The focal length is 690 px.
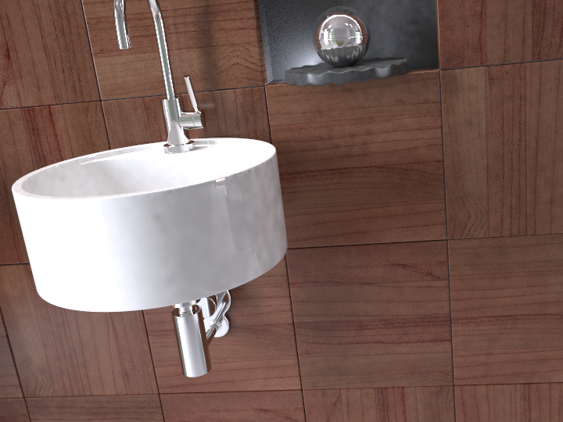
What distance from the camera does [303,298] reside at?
4.55 feet

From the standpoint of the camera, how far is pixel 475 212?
4.20 ft

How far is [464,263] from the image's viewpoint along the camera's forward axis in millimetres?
1312

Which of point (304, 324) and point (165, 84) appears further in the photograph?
point (304, 324)

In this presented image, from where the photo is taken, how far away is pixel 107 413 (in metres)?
1.55

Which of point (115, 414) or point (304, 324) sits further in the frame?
point (115, 414)

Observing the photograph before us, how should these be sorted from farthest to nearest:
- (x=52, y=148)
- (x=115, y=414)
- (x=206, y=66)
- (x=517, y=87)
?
(x=115, y=414)
(x=52, y=148)
(x=206, y=66)
(x=517, y=87)

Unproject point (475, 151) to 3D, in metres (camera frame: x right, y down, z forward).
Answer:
(0.35, -0.11, 1.25)

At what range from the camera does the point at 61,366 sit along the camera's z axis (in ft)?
5.03

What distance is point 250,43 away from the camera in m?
1.26

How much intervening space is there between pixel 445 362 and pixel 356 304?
219 millimetres

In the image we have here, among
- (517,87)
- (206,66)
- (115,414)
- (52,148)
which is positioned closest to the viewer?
(517,87)

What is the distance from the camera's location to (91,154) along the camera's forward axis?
129cm

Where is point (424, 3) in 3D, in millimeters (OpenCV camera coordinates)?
(269, -388, 1301)

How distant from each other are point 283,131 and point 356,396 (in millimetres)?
575

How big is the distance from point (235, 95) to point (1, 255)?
0.61m

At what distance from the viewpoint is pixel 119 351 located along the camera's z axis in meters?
1.50

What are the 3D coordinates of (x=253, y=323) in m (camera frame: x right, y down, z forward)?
(-0.06, 0.23, 1.42)

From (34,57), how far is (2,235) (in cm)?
38

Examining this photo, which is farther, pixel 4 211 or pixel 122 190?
pixel 4 211

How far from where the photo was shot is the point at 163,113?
1.26 meters

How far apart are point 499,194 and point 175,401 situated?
81 centimetres

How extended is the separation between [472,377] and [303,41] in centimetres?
75
